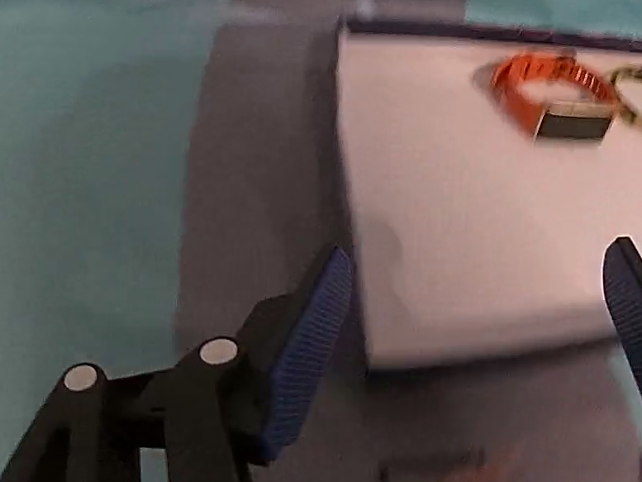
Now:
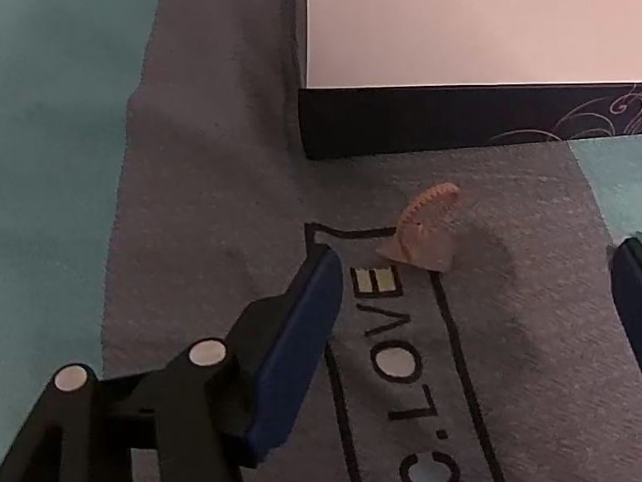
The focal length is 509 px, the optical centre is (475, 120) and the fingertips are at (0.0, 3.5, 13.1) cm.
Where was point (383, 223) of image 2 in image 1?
[445, 448]
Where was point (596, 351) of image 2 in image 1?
out of view
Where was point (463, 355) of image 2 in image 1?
out of view
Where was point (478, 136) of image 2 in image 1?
[528, 348]
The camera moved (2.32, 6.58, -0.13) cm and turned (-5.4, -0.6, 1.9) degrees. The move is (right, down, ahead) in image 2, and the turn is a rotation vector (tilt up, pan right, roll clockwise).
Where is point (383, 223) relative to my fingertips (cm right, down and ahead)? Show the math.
Same point in image 1: (445, 448)
Lens distortion: too large to triangulate
Estimated depth ≈ 15.5 cm
Right of the camera = (x - centre x) · depth / focal length = (383 - 475) · 15.5 / 509 = -2.8 cm
Down from the camera = (y - centre y) · depth / focal length = (223 - 120) · 15.5 / 509 = 3.1 cm
From the fingertips = (right, down, depth) - fingertips = (-2.8, 3.1, 15.5) - (0.0, 3.5, 13.1) = (-2.8, -0.4, 2.4) cm
Between the fingers? no
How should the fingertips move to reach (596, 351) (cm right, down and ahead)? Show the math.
Same point in image 1: out of view, so can't triangulate
Estimated depth ≈ 13.8 cm
Right of the camera ≈ 3.6 cm
Down from the camera ≈ 6.9 cm
From the fingertips = (right, down, depth) - fingertips = (3.6, 6.9, 13.8) - (0.0, 3.5, 13.1) = (3.6, 3.4, 0.7) cm
Between the fingers? no
